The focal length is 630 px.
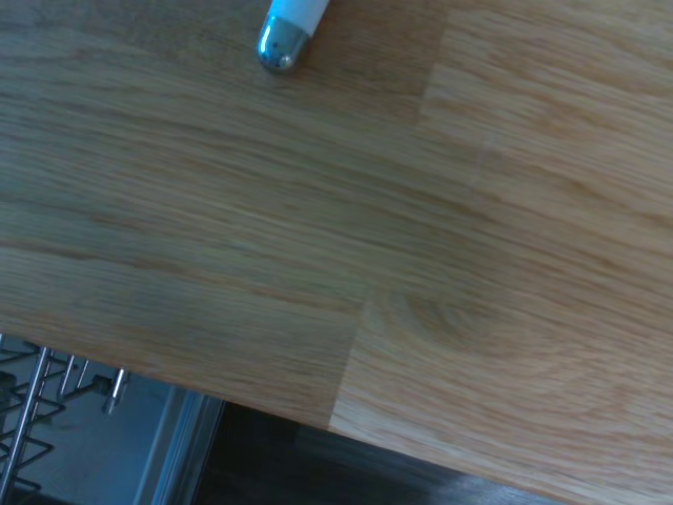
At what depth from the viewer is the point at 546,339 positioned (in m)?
0.20

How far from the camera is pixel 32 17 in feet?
0.67

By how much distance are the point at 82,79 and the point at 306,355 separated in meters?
0.11

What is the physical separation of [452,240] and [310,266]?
0.154 feet

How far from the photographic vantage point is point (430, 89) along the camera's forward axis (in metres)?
0.20

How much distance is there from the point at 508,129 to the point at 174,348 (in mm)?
129

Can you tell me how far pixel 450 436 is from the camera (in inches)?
7.97

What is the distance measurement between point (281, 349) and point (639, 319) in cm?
11.6

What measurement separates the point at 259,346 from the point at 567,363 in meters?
0.10

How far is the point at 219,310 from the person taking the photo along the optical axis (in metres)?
0.20

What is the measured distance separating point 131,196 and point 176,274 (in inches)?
1.13

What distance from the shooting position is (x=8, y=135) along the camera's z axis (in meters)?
0.20

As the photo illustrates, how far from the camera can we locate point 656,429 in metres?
0.20

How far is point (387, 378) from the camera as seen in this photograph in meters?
0.20

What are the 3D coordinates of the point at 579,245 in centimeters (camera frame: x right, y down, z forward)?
(7.6, -0.3, 20.5)

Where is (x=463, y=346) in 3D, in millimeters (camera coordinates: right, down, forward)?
(38, 29, 203)

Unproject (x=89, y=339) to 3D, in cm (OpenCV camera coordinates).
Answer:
(-8.1, 2.6, 20.2)

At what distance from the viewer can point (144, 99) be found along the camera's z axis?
20.4cm
